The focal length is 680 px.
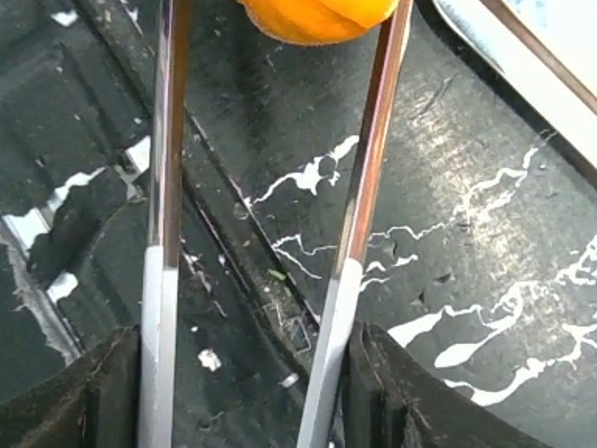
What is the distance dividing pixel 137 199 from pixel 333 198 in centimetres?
6.8

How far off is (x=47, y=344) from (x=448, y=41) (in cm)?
17.3

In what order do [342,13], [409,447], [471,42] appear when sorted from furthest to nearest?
[471,42], [342,13], [409,447]

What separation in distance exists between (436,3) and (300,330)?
0.12m

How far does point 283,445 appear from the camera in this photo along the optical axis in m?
0.23

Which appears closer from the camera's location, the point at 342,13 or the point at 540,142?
the point at 342,13

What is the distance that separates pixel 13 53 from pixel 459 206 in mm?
162

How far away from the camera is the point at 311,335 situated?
0.764 feet

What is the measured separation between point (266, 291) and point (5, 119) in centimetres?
10.9

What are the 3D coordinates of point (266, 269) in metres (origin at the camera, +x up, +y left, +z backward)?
(-0.016, 0.011, -0.234)

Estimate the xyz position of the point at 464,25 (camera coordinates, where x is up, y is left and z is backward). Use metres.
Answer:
(0.062, -0.052, -0.217)

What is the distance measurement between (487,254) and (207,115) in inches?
4.16

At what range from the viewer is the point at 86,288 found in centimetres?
23.5

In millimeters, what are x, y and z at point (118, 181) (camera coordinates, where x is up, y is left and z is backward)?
(15, 62, -234)

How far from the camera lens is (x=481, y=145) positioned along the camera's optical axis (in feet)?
0.75

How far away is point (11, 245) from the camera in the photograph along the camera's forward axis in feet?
0.77

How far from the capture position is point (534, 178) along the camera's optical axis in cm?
22.8

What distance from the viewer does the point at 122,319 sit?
0.771 feet

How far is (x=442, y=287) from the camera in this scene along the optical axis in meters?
0.23

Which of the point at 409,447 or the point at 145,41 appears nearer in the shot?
the point at 409,447

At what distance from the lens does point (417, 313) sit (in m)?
0.23

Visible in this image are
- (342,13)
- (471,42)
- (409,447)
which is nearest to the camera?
(409,447)
